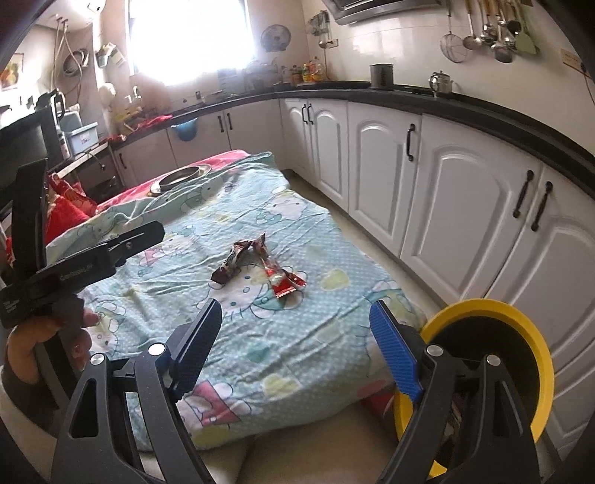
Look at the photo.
[INFO] distance from camera to the spot at pixel x=138, y=260: 332 mm
[INFO] sensor-to-spot at pixel x=277, y=237 distance: 341 mm
[INFO] the spot at pixel x=289, y=124 to the spot at pixel x=277, y=237 straight line: 1389 mm
[INFO] range delta the spot at pixel x=259, y=189 minus the spot at pixel x=106, y=300: 212 mm
[INFO] the spot at pixel x=137, y=95 camera distance: 1142 mm
[INFO] more distant: the spot at pixel x=289, y=124 or the spot at pixel x=363, y=212: the spot at pixel x=289, y=124
[INFO] the spot at pixel x=106, y=300 / the spot at pixel x=138, y=260 distance: 97 mm
[INFO] range the spot at pixel x=363, y=212 to the spot at pixel x=259, y=189: 714 mm
